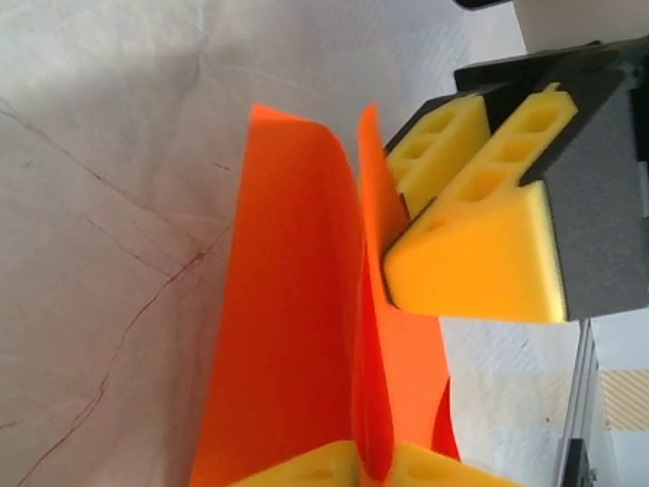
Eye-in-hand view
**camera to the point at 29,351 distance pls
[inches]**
I'd estimate 3.7 in.

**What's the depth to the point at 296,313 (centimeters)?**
About 13.1 cm from the camera.

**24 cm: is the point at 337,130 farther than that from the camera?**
no

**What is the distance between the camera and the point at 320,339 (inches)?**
Roughly 5.1 in.

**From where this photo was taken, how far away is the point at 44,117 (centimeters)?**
The camera is 10.1 cm from the point at 44,117.

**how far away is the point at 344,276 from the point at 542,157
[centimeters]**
5.1 cm or so.

